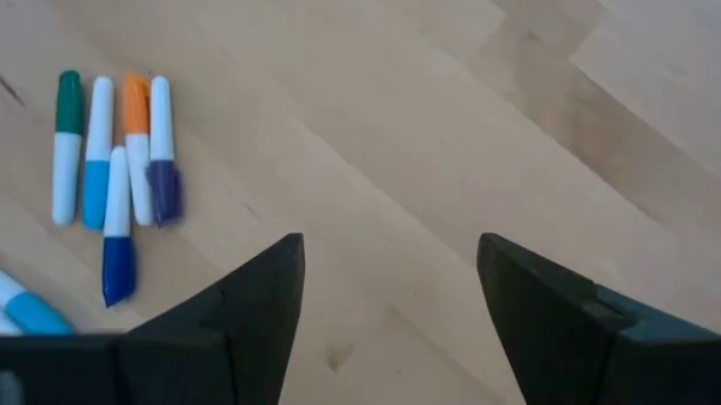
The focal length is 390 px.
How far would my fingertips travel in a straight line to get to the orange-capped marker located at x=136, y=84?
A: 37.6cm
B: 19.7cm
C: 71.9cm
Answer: B
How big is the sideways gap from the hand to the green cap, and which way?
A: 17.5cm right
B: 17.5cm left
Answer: B
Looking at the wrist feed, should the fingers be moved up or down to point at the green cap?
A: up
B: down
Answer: A
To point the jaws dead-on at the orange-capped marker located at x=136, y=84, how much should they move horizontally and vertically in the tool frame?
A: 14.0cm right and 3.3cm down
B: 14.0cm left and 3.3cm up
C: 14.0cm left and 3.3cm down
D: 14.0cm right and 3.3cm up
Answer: B
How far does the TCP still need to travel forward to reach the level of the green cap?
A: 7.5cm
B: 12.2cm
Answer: B
